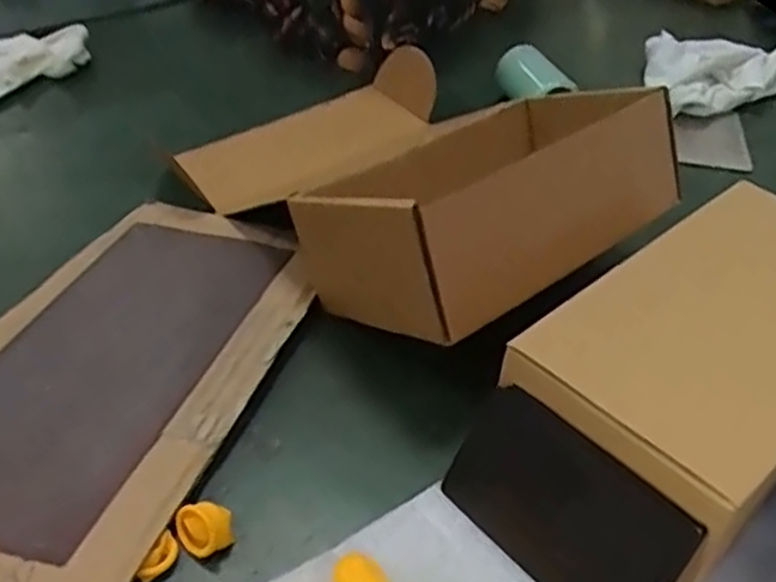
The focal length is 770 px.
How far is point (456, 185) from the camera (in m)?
0.392
